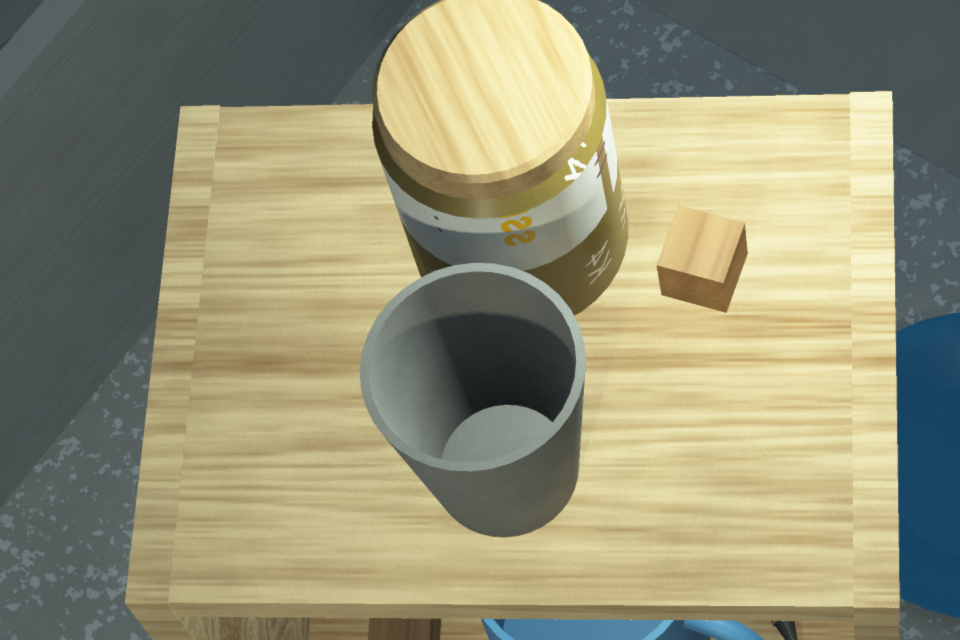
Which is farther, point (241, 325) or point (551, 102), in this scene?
point (241, 325)

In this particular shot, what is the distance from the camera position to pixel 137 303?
1.71 meters

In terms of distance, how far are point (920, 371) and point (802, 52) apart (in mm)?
1139

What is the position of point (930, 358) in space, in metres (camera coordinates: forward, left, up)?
(1.648, -0.275, -0.024)

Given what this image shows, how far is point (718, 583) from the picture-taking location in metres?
0.89

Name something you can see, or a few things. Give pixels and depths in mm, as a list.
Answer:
- jar (501,145): 838 mm
- cup (481,393): 910 mm

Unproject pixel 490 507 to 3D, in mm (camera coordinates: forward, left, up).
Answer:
(863, -3, -60)

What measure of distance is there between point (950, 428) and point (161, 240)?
0.50 m

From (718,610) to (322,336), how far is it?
0.17m

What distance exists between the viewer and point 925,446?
5.354ft

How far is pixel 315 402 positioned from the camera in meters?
0.93

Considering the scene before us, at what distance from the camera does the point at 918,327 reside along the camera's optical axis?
1650mm

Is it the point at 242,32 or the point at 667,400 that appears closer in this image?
the point at 667,400

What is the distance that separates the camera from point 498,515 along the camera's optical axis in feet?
2.87

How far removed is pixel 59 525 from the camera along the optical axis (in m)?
1.69

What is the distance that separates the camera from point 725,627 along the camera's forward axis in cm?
102.7

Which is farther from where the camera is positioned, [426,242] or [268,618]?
[268,618]

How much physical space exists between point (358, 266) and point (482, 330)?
3.52 inches
